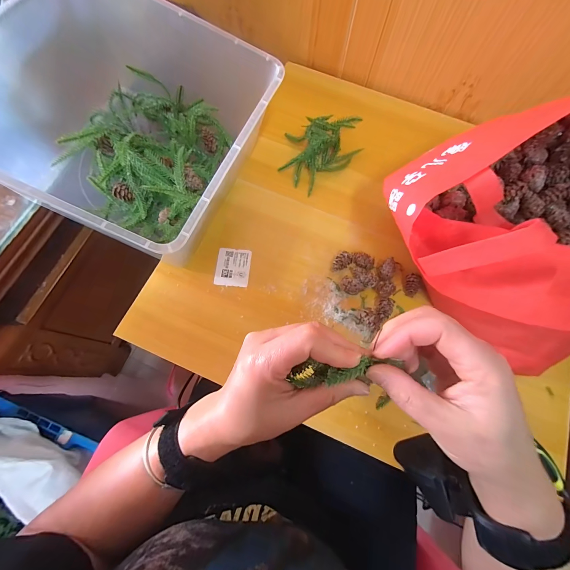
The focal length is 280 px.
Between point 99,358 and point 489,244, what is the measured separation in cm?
82.8

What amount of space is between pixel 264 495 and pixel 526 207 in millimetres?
533

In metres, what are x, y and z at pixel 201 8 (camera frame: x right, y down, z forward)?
(-0.167, -0.558, 0.561)

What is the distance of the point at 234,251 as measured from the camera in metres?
0.420

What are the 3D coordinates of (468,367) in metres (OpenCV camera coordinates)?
(0.102, 0.046, 0.155)

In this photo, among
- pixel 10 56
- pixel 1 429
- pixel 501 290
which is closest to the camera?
pixel 501 290

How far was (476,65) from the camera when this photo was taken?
1.488 ft

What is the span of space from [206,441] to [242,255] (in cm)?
27.2

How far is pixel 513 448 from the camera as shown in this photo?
6.09 inches

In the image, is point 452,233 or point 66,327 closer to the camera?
point 452,233

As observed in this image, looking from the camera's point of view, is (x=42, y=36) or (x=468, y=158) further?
(x=42, y=36)

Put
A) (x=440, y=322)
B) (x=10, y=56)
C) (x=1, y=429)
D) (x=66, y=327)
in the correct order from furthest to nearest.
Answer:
(x=66, y=327)
(x=1, y=429)
(x=10, y=56)
(x=440, y=322)

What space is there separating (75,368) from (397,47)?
3.028ft

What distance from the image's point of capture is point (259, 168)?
475 millimetres

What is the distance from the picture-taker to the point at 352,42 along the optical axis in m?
0.498

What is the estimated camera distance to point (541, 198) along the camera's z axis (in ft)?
1.187

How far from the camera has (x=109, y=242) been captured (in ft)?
1.979

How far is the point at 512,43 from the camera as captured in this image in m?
0.417

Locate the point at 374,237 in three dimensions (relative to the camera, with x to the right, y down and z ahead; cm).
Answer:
(13.8, -7.3, 42.8)

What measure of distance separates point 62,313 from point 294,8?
71.3cm

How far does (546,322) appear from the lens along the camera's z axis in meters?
0.268

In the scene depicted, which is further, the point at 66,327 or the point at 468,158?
the point at 66,327

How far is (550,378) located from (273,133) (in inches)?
22.09
